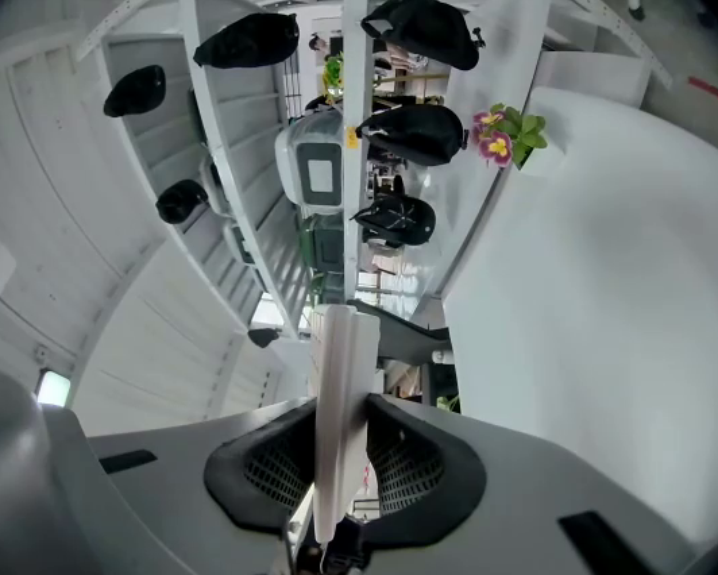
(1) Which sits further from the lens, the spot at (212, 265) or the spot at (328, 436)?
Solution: spot at (212, 265)
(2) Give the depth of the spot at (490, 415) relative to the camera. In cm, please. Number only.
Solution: 34.2
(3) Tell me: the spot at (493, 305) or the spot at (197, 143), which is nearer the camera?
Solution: spot at (493, 305)
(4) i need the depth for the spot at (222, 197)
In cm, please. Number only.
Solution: 75.5
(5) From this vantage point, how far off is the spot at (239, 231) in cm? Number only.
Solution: 90.0
